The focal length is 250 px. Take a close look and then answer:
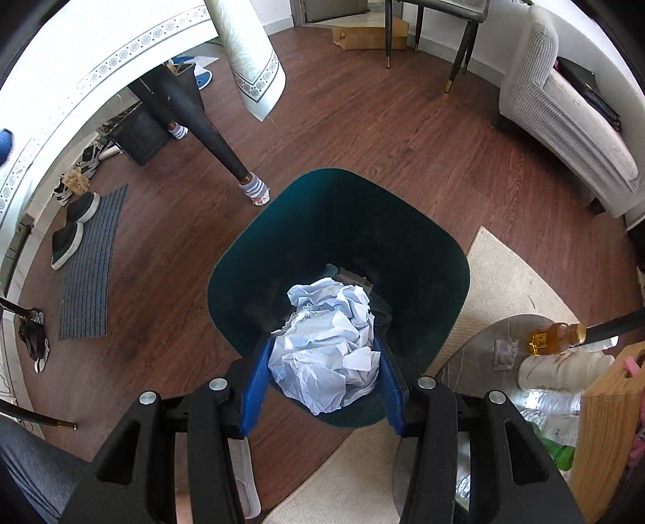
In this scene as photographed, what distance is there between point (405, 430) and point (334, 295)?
0.070 meters

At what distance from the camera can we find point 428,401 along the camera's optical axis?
0.216 ft

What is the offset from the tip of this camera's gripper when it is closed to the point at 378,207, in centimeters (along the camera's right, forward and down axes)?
(6.6, 15.2, -11.2)

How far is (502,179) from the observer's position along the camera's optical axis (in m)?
0.581

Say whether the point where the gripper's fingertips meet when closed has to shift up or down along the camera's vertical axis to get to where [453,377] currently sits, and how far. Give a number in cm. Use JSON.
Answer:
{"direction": "down", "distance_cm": 12.5}

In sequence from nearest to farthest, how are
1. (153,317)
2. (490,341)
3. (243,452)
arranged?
(490,341) → (243,452) → (153,317)

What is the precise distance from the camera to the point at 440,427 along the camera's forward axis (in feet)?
0.174

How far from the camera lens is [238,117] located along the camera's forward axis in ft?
2.398

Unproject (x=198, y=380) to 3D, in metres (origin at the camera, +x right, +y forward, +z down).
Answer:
(-0.274, 0.461, 0.241)

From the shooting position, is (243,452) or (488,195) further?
(488,195)

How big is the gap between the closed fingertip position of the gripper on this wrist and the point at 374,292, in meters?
0.376

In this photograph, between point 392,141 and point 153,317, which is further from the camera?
point 392,141

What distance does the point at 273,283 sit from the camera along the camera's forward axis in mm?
371

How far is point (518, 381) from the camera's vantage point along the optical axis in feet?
0.953

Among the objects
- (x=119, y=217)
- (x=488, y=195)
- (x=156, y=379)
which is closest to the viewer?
(x=156, y=379)

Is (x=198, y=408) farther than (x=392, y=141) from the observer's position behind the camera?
No

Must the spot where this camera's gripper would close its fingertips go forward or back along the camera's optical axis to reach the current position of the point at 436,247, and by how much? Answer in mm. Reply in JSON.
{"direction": "forward", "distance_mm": 127}

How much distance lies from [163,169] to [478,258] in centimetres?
99.9

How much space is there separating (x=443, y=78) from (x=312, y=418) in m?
1.376

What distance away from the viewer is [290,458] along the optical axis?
0.400 meters

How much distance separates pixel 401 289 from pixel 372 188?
208mm

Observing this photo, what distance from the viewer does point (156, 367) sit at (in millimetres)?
473

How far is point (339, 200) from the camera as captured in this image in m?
0.313

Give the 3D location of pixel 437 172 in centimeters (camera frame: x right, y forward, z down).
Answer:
(32.1, 59.4, -27.5)

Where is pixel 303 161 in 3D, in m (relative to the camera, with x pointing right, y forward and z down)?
(-0.050, 0.628, -0.301)

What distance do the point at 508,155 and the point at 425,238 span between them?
749 mm

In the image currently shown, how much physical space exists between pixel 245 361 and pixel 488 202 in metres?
0.716
